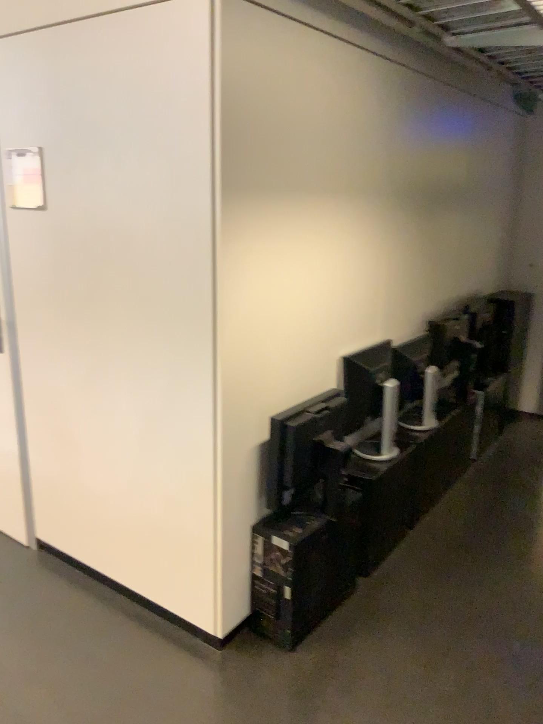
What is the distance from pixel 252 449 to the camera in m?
2.07

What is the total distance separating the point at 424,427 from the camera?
3.01m

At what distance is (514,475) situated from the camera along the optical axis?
3.49m

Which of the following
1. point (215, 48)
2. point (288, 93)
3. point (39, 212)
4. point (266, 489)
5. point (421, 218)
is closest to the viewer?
point (215, 48)

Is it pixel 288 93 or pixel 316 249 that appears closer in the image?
pixel 288 93

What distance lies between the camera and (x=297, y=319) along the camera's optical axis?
7.23ft

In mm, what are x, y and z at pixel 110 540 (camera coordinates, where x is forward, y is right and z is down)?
(2396, -634, 737)

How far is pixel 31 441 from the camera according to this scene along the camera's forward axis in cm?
259

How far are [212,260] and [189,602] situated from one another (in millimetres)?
1238

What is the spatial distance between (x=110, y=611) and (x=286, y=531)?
788 mm

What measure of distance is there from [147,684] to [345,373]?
4.28ft

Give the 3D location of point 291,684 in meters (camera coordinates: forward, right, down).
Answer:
(2.00, 0.07, 1.09)

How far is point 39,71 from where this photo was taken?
2.06 m

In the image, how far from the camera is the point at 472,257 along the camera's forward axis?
3.73 metres

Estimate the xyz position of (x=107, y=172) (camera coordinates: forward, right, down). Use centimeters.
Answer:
(197, -53, -59)

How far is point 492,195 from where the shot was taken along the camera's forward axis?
3.63 meters

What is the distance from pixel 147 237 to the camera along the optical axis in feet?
6.31

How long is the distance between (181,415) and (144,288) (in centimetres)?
44

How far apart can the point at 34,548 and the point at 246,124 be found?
6.79 feet

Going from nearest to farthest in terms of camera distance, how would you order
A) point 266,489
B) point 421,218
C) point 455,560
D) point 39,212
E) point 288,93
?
point 288,93 → point 266,489 → point 39,212 → point 455,560 → point 421,218

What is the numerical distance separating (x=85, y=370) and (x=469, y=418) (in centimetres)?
204

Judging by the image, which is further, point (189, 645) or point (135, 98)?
point (189, 645)

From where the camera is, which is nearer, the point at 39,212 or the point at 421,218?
the point at 39,212
